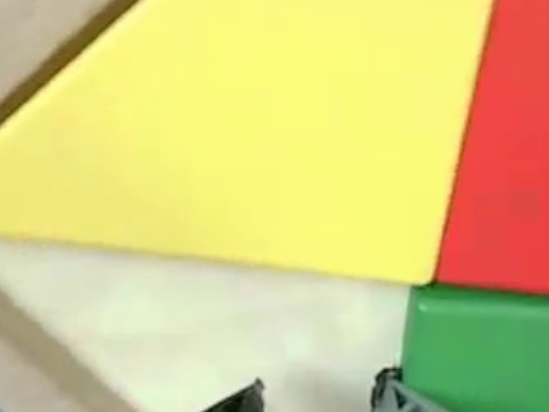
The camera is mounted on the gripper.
Operator: What is the distance between the camera and the surface at (x=55, y=364)?
Robot: Looking through the camera, the surface at (x=55, y=364) is about 12.8cm away.
Operator: What distance is the yellow triangle at pixel (x=258, y=117) from the camera at?
Robot: The yellow triangle at pixel (x=258, y=117) is at a depth of 10.1cm.
Operator: in the picture how much farther away the surface at (x=337, y=275) is than the surface at (x=296, y=40)
Robot: How much farther the surface at (x=337, y=275) is than the surface at (x=296, y=40) from the camera: 2.1cm.
Operator: depth of the surface at (x=429, y=301)
Robot: The distance from the camera to the surface at (x=429, y=301) is 11.0cm.
